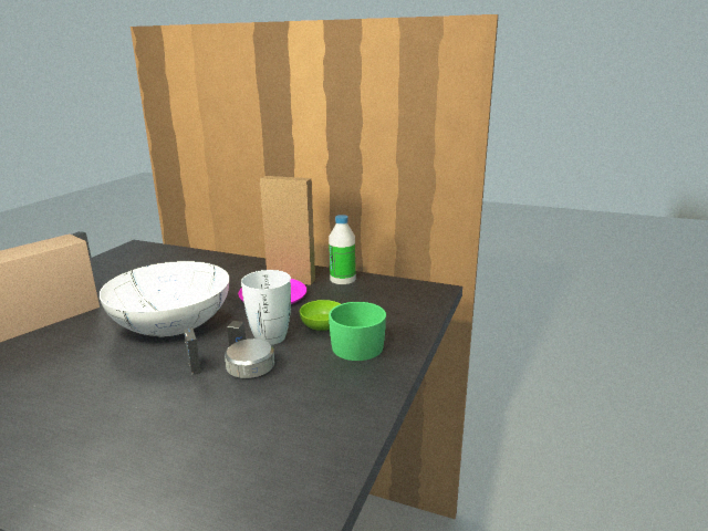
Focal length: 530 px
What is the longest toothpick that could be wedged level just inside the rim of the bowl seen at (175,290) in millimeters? 247 mm
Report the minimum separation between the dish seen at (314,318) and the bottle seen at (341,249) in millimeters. 153 mm
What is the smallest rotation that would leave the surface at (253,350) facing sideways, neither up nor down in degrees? 90°
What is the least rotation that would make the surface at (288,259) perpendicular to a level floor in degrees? 0°
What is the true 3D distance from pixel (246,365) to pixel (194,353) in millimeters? 95 mm
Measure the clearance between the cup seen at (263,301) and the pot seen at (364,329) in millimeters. 79 mm
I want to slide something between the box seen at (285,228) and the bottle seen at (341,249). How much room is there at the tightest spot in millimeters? 36 mm
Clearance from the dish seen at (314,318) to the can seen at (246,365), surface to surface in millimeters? 114 mm
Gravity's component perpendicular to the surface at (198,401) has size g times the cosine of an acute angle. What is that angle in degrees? 0°
